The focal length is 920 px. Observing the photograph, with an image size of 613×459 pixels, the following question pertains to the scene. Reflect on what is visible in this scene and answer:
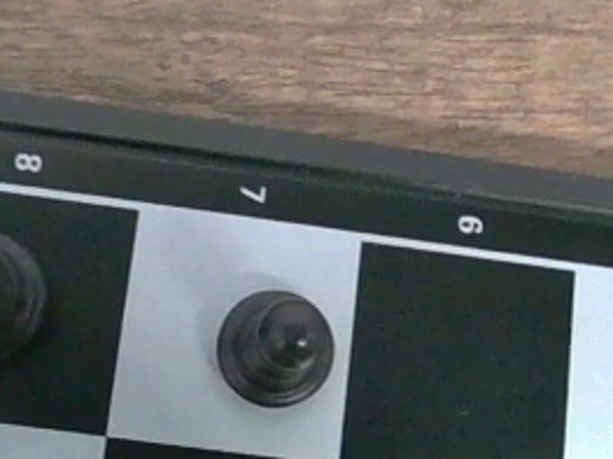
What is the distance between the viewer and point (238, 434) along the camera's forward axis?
0.12 metres

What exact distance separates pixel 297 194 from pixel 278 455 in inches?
1.45

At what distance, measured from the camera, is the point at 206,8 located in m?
0.15

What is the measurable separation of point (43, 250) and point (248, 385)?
3.4 cm

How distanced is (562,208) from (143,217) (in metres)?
0.06

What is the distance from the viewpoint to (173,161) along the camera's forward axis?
0.13 meters

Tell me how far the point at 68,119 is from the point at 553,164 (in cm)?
7.9

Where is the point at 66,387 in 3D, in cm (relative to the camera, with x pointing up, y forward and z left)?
(-2.1, 12.0, 3.2)

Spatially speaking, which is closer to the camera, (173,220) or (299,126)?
(173,220)

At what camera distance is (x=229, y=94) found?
0.15 m

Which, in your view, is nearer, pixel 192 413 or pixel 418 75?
pixel 192 413

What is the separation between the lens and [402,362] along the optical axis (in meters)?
0.13

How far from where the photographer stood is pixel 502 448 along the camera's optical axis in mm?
126

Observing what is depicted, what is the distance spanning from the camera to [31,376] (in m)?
0.12

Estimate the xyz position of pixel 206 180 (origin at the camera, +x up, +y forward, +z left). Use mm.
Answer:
(7, 130, 14)

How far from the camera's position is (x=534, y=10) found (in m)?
0.16

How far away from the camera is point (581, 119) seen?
15.8 centimetres

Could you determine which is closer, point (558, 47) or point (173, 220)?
point (173, 220)

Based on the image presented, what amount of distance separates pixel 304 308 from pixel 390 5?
7.3cm

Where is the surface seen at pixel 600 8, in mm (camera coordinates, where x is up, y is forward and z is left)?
(38, 164, -51)

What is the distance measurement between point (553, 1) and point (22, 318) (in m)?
0.10
